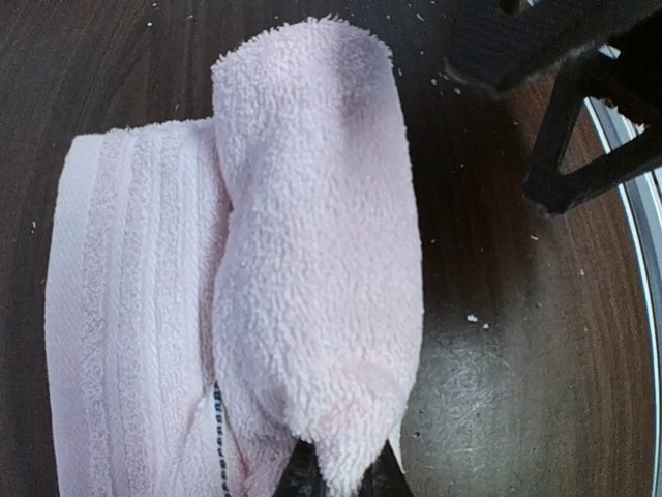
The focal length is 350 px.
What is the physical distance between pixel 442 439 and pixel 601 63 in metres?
0.16

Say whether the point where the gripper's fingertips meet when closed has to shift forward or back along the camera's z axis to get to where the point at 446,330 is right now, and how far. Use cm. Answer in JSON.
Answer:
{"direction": "forward", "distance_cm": 3.6}

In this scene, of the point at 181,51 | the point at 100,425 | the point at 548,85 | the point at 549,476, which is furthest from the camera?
the point at 548,85

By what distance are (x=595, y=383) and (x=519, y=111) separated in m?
0.15

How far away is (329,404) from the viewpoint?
2.69 inches

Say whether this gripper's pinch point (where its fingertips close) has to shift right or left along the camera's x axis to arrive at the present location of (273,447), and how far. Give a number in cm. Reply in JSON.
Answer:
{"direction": "left", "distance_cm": 1.9}

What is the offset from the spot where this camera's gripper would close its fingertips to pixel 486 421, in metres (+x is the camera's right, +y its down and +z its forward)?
(0.058, 0.013, 0.029)

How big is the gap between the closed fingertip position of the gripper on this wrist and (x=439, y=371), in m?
0.05

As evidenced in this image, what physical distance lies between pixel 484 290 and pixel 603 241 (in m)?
0.09

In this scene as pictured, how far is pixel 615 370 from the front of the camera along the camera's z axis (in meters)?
0.13

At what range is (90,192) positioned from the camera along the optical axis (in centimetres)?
11.8

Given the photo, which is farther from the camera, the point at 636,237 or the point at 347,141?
the point at 636,237

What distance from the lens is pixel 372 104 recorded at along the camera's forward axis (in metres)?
0.09

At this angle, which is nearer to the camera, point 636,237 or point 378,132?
point 378,132

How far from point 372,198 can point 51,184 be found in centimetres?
15.2

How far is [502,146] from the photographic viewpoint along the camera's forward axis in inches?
6.10

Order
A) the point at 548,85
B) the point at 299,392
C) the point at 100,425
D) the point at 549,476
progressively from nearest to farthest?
the point at 299,392, the point at 100,425, the point at 549,476, the point at 548,85

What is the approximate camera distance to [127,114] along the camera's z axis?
0.447 feet

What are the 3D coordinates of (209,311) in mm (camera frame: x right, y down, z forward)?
(-44, 17, 110)

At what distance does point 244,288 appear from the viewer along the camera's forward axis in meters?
0.08

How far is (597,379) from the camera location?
0.13 m

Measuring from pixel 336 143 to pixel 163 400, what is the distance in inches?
3.62

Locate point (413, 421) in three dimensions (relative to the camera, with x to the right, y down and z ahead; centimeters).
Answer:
(2.7, 6.1, 12.0)

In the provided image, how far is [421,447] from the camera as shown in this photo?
0.12 m

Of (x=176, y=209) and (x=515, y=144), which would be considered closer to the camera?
(x=176, y=209)

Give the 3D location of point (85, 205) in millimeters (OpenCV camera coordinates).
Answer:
(-106, -22, 117)

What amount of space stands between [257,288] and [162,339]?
2.20 inches
